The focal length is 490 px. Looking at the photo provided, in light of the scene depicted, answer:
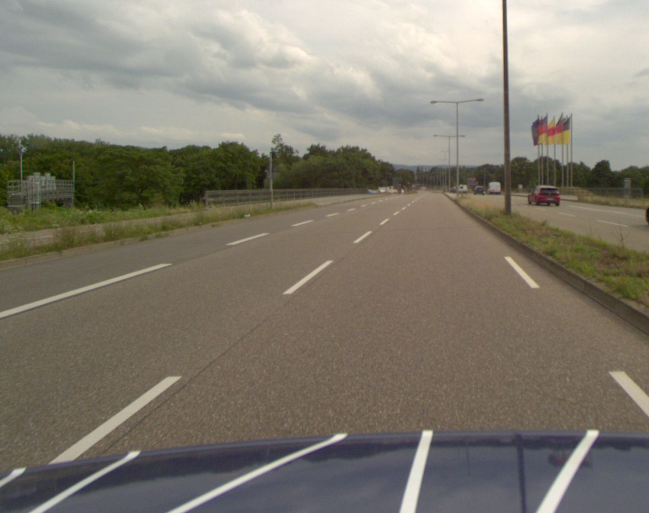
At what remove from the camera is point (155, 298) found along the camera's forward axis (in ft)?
27.9

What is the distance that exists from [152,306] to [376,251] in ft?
18.7

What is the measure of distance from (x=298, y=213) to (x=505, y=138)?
53.5 feet

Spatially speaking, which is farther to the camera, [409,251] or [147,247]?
[147,247]

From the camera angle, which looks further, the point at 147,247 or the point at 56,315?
the point at 147,247

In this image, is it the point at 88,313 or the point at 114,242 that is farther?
the point at 114,242

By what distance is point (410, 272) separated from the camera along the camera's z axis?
29.8ft

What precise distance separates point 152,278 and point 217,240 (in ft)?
20.0

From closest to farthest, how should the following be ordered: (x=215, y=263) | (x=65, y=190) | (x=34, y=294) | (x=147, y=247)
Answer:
(x=34, y=294) → (x=215, y=263) → (x=147, y=247) → (x=65, y=190)

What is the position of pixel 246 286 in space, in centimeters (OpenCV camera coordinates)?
(-121, 46, 892)

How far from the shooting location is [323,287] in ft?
27.5

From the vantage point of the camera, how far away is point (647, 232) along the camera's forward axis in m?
14.3

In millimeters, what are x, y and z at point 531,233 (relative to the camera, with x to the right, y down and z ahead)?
(5131, -523, 11353)

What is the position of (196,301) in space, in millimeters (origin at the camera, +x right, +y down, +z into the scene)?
(-1787, 627, 8049)

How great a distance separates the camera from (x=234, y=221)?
23.5m

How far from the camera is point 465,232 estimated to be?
15.0m

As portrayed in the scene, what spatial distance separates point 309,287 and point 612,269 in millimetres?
4877

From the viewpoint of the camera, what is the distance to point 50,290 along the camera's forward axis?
9895 millimetres

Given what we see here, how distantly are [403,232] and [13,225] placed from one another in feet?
43.8

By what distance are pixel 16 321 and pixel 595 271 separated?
803 centimetres

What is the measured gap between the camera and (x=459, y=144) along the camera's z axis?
161 feet

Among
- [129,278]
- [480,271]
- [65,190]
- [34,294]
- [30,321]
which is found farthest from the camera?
[65,190]

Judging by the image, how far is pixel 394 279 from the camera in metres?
8.56
